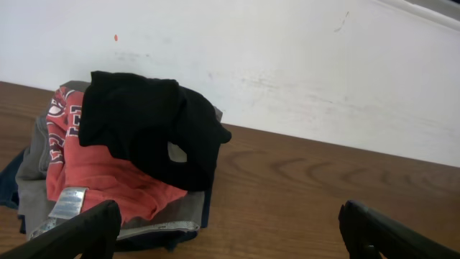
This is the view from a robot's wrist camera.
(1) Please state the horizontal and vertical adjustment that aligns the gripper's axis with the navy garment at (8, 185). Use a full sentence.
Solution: To center the navy garment at (8, 185) on the tool axis, the gripper moves 0.319 meters to the left and 0.146 meters down.
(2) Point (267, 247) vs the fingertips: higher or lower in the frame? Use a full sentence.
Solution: In the frame, point (267, 247) appears lower than the fingertips.
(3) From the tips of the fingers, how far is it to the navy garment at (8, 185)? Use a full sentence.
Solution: The gap from the gripper tips to the navy garment at (8, 185) is around 0.399 meters.
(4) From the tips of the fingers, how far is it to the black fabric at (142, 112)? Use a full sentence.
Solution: The gap from the gripper tips to the black fabric at (142, 112) is around 0.208 meters.
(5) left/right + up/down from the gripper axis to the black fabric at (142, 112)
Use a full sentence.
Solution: Aligning the claw with the black fabric at (142, 112) in the gripper's own frame takes 0.102 meters to the left and 0.028 meters down.
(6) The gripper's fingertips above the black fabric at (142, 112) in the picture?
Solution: No.
